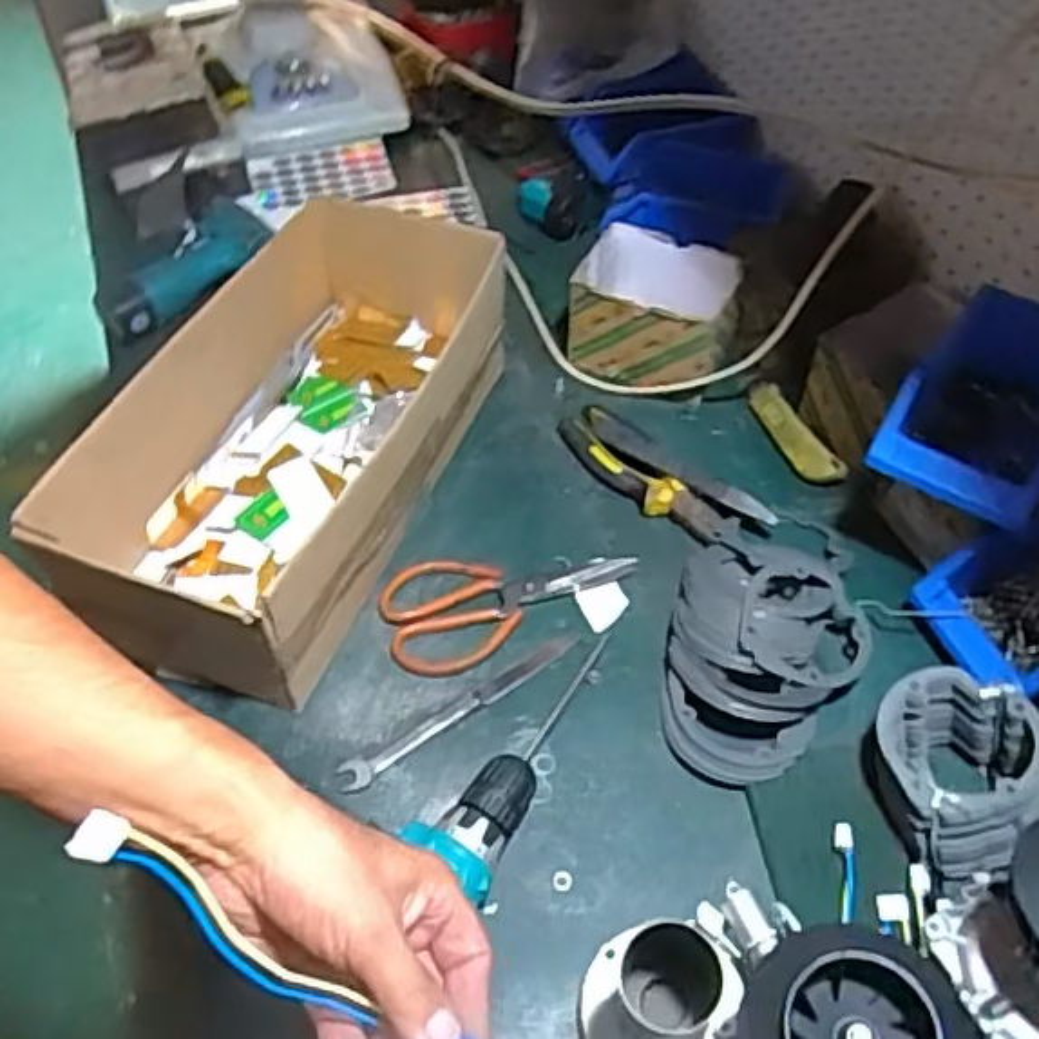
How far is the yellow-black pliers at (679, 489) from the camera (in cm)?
86.7
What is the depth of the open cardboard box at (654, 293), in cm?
95.7
